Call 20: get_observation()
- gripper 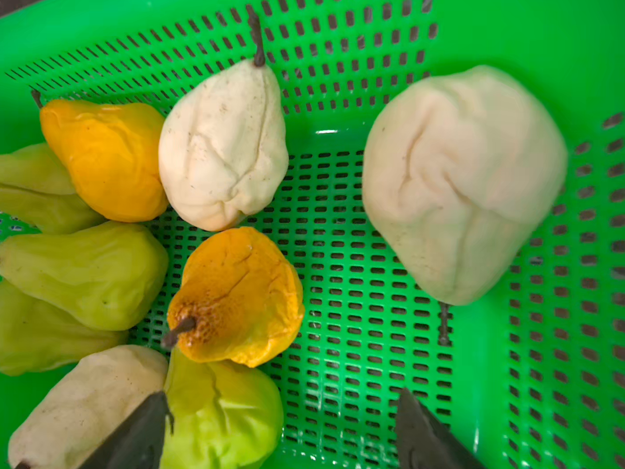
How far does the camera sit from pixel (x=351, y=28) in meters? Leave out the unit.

0.129

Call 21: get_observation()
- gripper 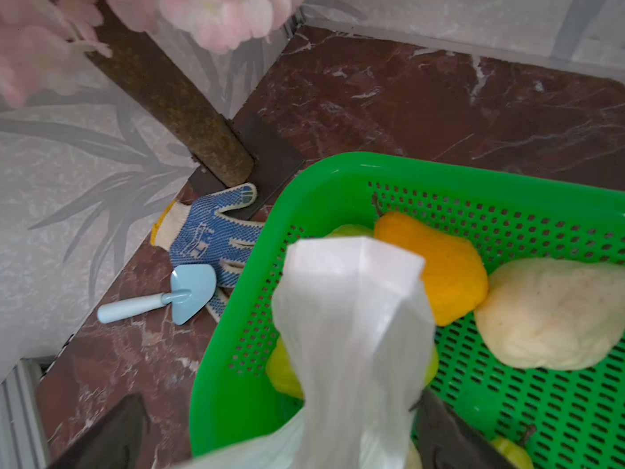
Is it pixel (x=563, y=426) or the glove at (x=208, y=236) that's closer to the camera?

pixel (x=563, y=426)

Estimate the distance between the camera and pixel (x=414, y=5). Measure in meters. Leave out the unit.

0.396

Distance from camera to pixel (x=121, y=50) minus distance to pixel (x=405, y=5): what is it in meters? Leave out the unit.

-0.175

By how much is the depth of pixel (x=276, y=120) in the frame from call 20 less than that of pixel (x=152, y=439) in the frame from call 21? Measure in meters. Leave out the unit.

0.185

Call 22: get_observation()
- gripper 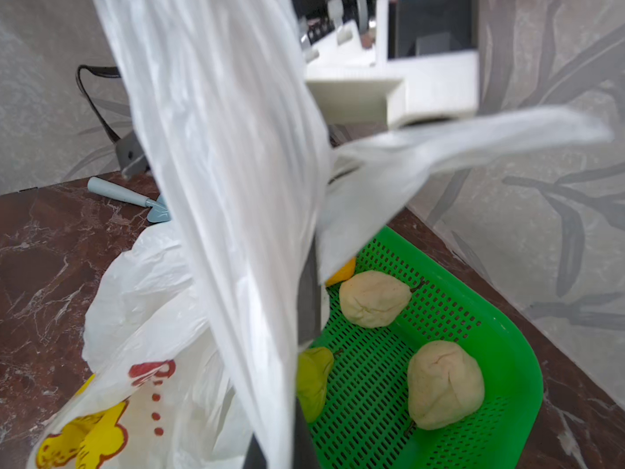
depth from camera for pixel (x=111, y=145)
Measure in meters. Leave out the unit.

0.575

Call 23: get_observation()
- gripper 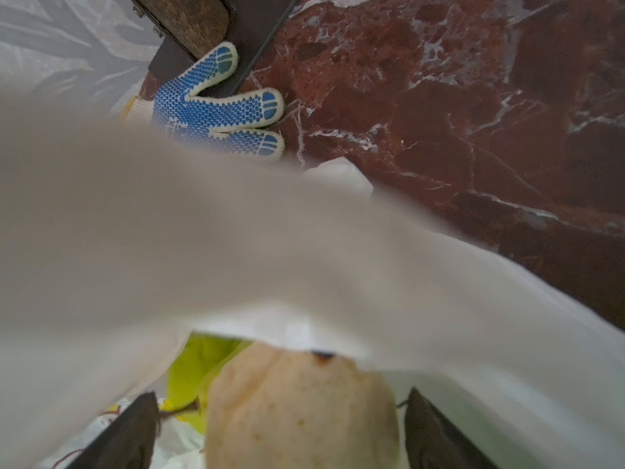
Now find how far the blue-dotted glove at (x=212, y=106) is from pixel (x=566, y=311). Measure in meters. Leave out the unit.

0.284

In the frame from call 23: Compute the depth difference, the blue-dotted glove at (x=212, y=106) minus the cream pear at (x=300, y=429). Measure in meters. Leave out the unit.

0.182

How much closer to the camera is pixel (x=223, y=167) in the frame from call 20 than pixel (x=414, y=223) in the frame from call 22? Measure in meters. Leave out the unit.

0.446

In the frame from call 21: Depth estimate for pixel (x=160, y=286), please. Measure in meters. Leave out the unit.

0.406

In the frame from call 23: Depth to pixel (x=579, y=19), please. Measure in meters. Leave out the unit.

0.182

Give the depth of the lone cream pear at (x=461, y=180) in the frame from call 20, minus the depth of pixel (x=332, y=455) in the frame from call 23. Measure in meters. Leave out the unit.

0.026

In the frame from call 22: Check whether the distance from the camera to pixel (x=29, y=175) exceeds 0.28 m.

Yes.

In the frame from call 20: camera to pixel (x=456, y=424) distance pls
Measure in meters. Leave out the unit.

0.161

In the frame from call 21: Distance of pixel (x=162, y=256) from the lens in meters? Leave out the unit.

0.425

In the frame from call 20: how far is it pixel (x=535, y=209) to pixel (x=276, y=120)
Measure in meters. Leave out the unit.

0.109

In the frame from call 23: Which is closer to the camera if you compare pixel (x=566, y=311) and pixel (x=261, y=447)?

pixel (x=261, y=447)

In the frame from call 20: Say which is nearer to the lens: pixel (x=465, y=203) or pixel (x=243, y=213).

pixel (x=465, y=203)

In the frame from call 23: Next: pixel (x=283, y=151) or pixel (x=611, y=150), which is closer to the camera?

pixel (x=611, y=150)

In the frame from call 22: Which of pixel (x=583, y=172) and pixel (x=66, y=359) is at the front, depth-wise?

pixel (x=66, y=359)

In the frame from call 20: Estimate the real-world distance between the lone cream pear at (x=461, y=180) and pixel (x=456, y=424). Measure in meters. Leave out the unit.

0.119

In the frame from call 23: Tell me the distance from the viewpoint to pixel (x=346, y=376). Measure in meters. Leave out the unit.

0.098

